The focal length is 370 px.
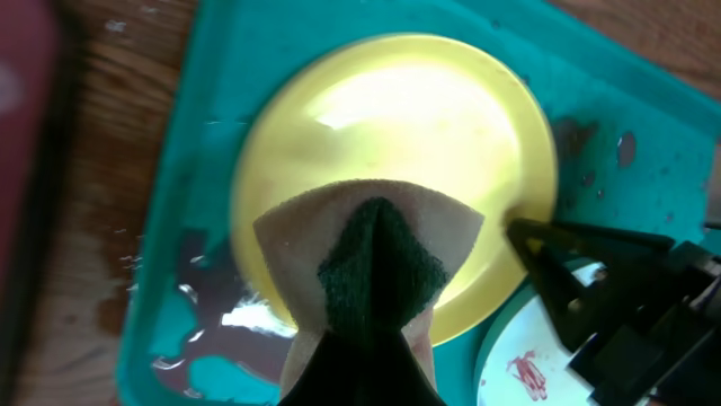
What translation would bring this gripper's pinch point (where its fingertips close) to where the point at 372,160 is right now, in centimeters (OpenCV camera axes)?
(0.7, -5.8, 11.4)

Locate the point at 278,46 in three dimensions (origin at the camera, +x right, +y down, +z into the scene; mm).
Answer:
(-41, -78, 182)

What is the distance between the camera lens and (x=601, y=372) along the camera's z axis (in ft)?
0.55

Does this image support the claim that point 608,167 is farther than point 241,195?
Yes

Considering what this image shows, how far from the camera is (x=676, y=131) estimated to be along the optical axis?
0.844ft

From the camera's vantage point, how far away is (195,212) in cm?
19.6

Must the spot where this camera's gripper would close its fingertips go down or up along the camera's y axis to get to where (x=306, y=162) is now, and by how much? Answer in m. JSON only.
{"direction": "up", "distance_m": 0.056}

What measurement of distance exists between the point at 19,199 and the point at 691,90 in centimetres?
39.2

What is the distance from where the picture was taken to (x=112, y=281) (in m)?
0.20

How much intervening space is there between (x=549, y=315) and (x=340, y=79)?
17.2 cm

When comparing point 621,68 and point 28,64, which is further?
point 621,68

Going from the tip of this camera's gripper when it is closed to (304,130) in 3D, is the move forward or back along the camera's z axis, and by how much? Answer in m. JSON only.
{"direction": "forward", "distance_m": 0.101}

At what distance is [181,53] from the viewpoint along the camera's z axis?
175mm

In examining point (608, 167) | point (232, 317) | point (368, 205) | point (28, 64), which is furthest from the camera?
point (608, 167)

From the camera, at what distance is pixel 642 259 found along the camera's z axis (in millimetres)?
169

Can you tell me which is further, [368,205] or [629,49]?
[629,49]

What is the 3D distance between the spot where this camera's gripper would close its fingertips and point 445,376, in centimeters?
21.4

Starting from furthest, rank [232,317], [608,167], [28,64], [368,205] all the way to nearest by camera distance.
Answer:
[608,167], [232,317], [28,64], [368,205]

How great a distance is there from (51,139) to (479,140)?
0.22 m

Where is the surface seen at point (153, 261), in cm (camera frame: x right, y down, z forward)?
(-11.3, 3.1, 19.7)

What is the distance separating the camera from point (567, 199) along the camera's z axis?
0.25 meters

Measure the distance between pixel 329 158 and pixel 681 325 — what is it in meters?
0.18

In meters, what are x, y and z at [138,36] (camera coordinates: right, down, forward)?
(-0.104, -0.078, 0.169)

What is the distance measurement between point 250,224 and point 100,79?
0.324 feet

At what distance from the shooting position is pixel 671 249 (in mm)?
186

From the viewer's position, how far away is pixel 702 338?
14.3cm

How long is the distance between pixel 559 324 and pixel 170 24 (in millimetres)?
248
